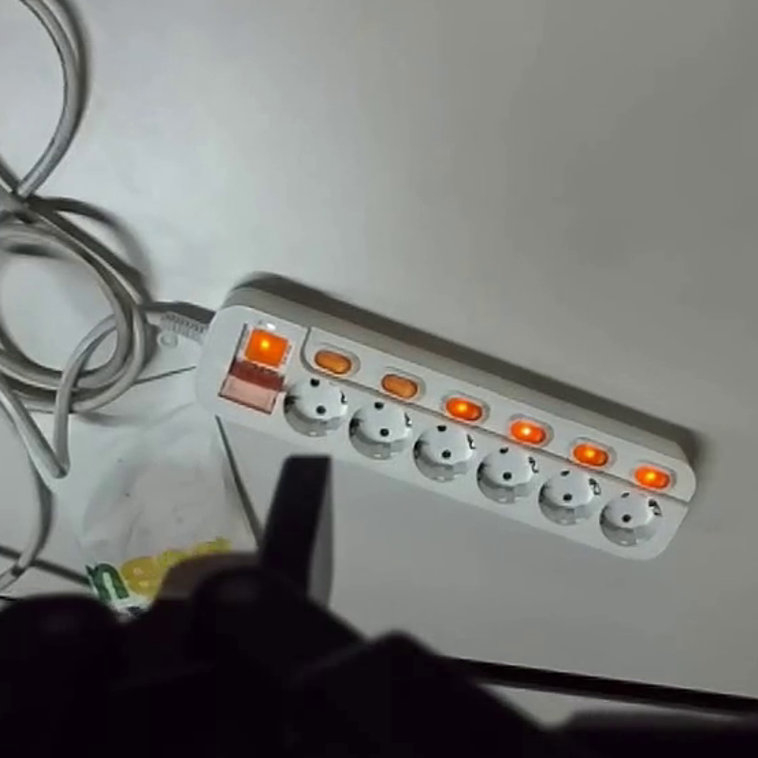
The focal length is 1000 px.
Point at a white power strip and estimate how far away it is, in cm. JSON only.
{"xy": [349, 386], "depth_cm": 60.4}
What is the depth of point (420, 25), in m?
0.552
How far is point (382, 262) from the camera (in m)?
0.607
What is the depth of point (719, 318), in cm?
62.0
